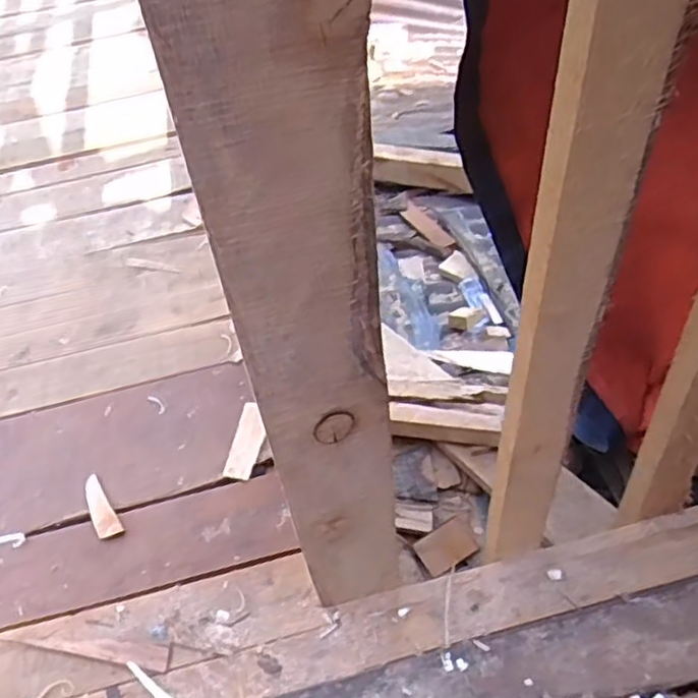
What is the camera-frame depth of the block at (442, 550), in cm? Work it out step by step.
Opposite edges: (421, 563), (472, 530)
True size across the view ~ 10.0 cm
Size in pixels = sqrt((472 - 421)**2 + (563 - 530)**2) = 61 px
Focal length ~ 680 px
Depth = focal length * true size / size in pixels = 680 * 10.0 / 61 = 111.5 cm
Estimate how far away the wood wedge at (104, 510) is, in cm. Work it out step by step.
Opposite edges: (90, 475), (120, 535)
True size across the view ~ 8.3 cm
Size in pixels = sqrt((120 - 90)**2 + (535 - 475)**2) = 67 px
Depth = focal length * true size / size in pixels = 680 * 8.3 / 67 = 84.2 cm
